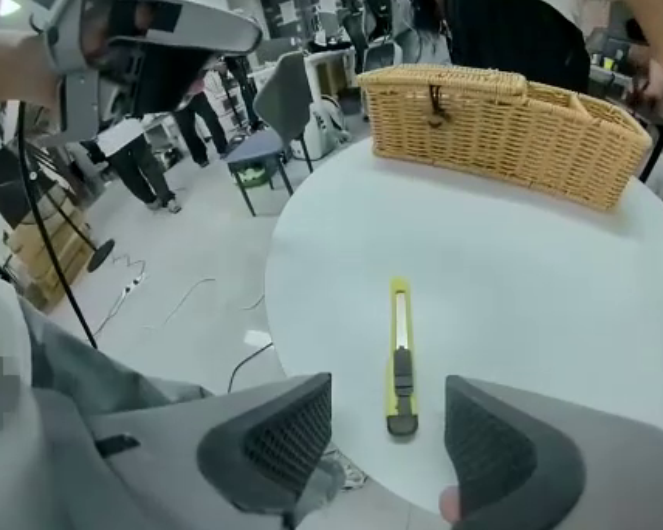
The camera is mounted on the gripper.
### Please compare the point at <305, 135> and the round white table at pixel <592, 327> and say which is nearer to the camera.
Looking at the point at <305, 135> and the round white table at pixel <592, 327>, the camera sits closer to the round white table at pixel <592, 327>.

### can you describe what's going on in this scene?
a gripper with two dark textured fingertips is reaching over a round white tabletop in a busy indoor workspace. there are a few things on the table, and people are standing in the background. chairs, cables and other equipment are spread around the room.

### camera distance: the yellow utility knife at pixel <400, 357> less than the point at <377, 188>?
Yes.

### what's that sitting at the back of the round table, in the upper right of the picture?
it's a tan woven wicker basket with a lid.

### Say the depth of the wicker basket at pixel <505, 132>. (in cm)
The depth of the wicker basket at pixel <505, 132> is 16.9 cm.

